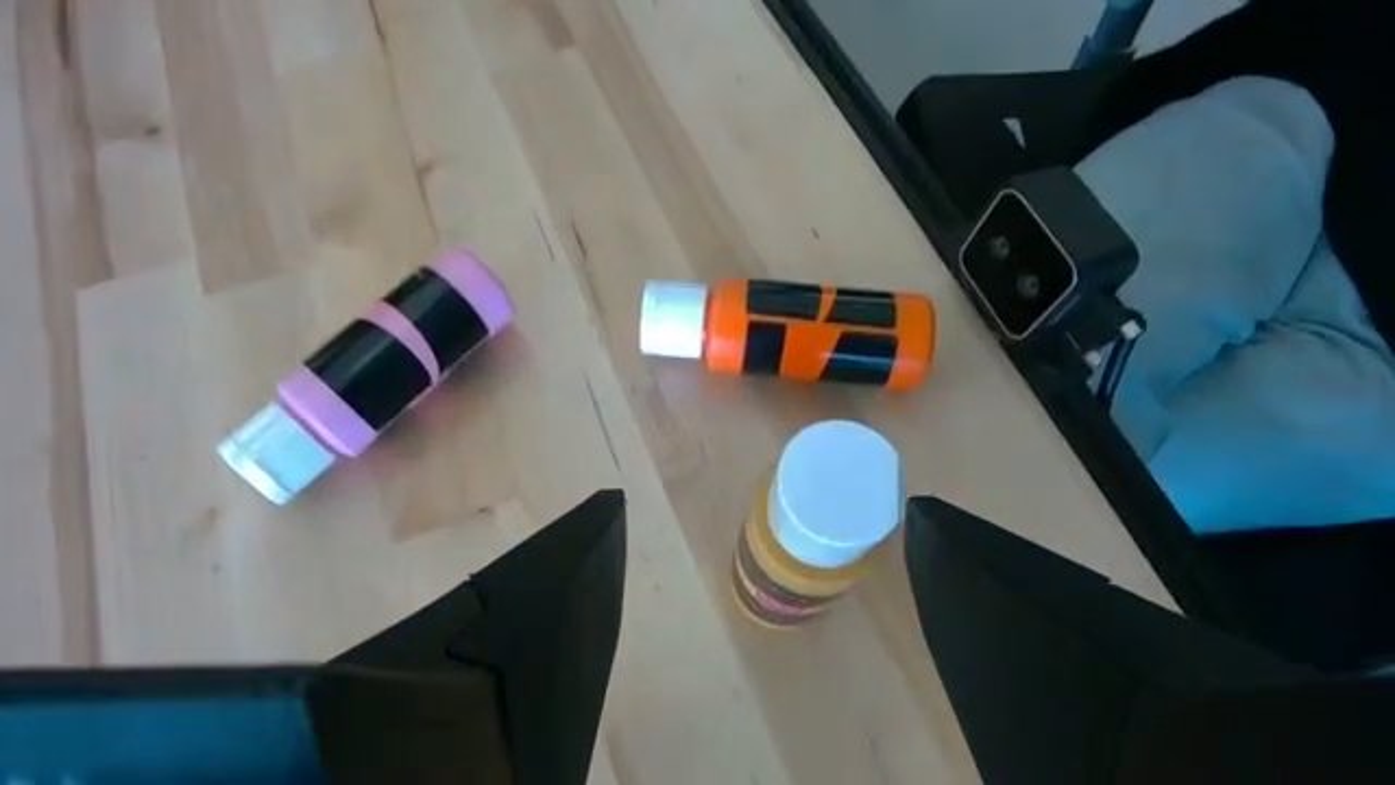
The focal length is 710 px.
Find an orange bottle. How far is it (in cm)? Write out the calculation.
Location: (796, 330)
Opposite edges: (642, 317), (933, 344)
Size in pixels = √((933 − 642)² + (344 − 317)²) = 292 px
Actual size ≈ 9.7 cm
Depth = focal length × actual size / size in pixels = 710 × 9.7 / 292 = 23.6 cm
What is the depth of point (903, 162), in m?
0.303
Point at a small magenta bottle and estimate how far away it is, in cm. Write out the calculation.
Location: (395, 352)
Opposite edges: (247, 480), (488, 273)
Size in pixels = √((488 − 247)² + (480 − 273)²) = 318 px
Actual size ≈ 9.8 cm
Depth = focal length × actual size / size in pixels = 710 × 9.8 / 318 = 21.9 cm
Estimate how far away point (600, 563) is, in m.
0.088
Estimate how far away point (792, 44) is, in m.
0.336
